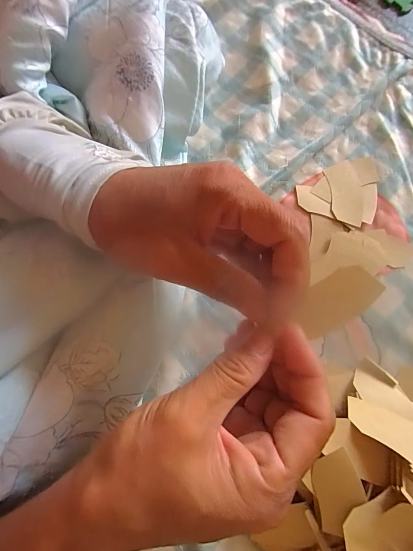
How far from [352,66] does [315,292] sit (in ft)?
0.861

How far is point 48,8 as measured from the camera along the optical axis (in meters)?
0.193

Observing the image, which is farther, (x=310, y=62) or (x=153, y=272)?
(x=310, y=62)

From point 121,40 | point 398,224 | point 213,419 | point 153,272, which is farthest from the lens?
point 398,224

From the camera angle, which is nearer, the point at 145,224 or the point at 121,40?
the point at 145,224

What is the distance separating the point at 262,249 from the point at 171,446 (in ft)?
0.361

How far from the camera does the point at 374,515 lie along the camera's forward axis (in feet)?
0.517

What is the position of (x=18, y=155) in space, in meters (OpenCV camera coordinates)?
(-0.106, -0.068, 0.167)

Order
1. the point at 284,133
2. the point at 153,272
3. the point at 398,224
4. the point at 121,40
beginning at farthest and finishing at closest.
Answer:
1. the point at 284,133
2. the point at 398,224
3. the point at 121,40
4. the point at 153,272

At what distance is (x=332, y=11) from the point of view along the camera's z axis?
288 millimetres

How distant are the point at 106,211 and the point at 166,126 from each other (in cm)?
12.2

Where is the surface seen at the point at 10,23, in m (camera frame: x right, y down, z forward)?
(-0.126, -0.163, 0.190)

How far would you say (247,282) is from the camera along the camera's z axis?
0.149 m

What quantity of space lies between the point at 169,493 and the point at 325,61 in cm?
35.9

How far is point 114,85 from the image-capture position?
21.5 cm

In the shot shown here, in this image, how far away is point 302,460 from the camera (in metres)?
0.122

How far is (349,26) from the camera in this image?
0.934 feet

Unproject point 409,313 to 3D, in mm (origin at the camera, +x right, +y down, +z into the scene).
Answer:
(155, 29, 224)

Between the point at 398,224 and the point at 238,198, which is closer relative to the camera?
the point at 238,198

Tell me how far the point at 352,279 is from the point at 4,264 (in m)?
0.205

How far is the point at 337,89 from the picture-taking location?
0.277 m

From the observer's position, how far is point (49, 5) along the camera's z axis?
193mm
